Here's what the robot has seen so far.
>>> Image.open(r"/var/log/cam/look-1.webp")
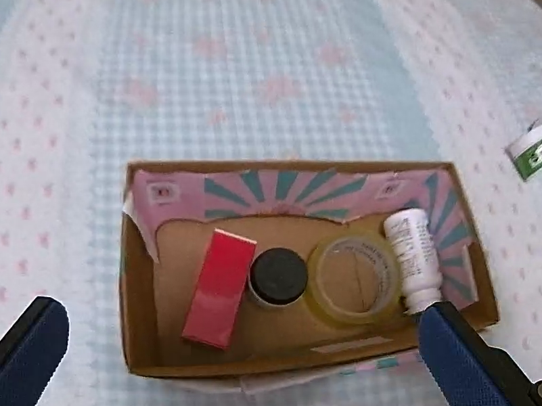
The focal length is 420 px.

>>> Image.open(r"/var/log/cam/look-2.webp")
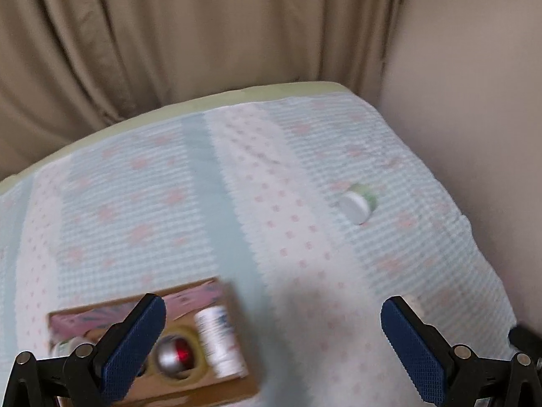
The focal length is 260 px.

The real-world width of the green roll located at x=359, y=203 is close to seven centimetres.
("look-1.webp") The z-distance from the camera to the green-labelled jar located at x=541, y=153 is forty-six centimetres.
